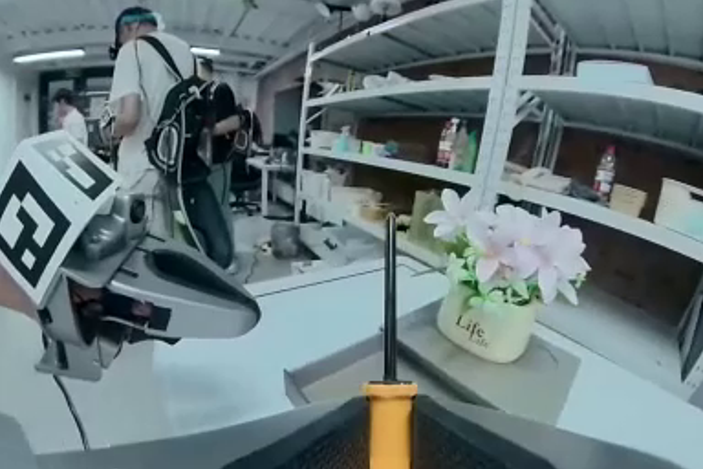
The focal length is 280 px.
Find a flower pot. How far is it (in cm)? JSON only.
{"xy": [495, 330], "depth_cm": 31.1}
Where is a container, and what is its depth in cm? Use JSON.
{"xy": [627, 200], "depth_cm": 74.3}
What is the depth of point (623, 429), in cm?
27.8
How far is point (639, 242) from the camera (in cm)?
112.0
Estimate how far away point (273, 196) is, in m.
4.543
